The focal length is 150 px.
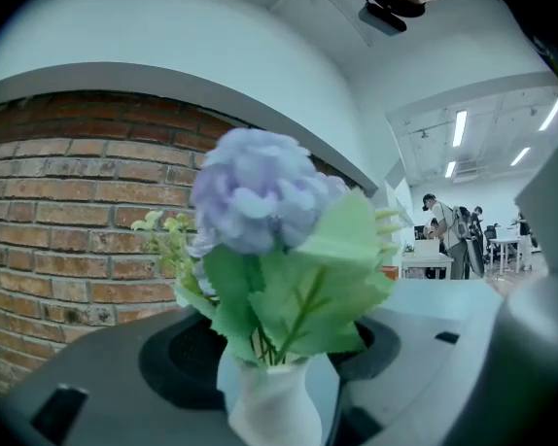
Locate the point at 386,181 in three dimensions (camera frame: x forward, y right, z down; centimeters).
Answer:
(103.5, 88.9, -34.8)

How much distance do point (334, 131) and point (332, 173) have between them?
24.6cm

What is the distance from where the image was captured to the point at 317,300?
0.061 metres

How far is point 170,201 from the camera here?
12.27 inches

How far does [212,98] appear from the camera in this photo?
1.040 feet

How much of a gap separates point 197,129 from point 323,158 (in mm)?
562

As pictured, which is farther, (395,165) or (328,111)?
(395,165)

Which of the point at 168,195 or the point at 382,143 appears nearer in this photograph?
the point at 168,195

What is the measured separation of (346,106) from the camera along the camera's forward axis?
87.8 cm

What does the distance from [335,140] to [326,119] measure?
11.4cm

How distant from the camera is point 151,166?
0.283m

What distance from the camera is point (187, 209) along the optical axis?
0.336 m

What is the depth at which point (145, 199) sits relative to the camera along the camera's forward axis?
272 millimetres

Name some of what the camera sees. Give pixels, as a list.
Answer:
- vase (268, 414)

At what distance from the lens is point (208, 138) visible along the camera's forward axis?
38.7cm

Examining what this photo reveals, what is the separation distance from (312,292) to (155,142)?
0.483m

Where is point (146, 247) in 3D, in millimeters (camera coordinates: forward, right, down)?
(263, -307, 56)

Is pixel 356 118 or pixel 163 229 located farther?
pixel 356 118
